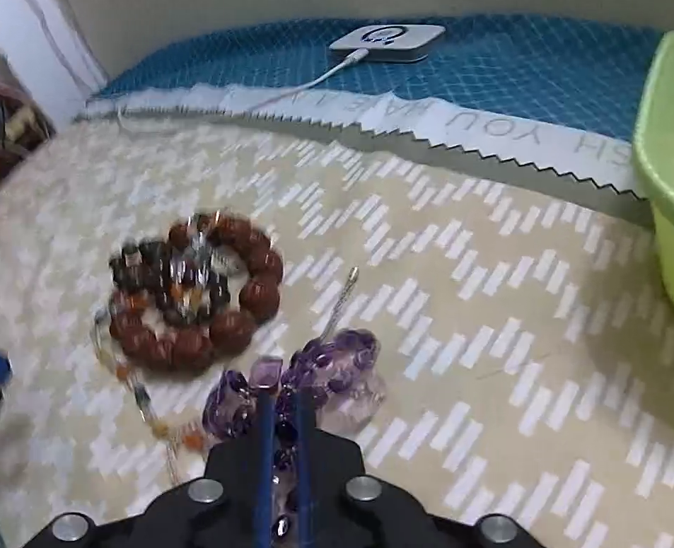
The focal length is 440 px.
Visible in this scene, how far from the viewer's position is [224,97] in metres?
0.370

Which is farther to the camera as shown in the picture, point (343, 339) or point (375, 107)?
point (375, 107)

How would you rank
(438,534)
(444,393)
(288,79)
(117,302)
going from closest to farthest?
1. (438,534)
2. (444,393)
3. (117,302)
4. (288,79)

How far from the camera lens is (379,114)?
255 mm

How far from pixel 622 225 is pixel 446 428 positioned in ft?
0.349

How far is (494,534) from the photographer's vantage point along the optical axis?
0.064m

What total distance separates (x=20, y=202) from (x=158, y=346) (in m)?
0.419

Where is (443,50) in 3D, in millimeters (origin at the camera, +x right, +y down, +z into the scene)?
(86, -171, 299)

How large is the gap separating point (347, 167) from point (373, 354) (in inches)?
4.65

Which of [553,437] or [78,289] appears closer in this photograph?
[553,437]

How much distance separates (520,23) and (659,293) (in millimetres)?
254

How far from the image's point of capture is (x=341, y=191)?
213 mm

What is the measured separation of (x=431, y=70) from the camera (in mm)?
283

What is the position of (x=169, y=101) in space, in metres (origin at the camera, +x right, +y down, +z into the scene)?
(-0.179, -0.193, 0.429)

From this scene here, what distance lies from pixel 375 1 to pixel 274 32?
13.4 centimetres

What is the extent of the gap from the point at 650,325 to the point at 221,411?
0.475 ft

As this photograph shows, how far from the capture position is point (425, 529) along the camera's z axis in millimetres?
66

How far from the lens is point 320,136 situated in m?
0.259

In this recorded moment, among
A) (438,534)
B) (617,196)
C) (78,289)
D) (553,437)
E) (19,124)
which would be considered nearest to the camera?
(438,534)

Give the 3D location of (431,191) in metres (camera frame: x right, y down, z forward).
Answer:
(0.043, -0.037, 0.191)

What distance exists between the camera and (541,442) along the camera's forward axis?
0.108 meters

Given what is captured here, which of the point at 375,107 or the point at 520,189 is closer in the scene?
the point at 520,189

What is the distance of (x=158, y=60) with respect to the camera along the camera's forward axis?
0.555m
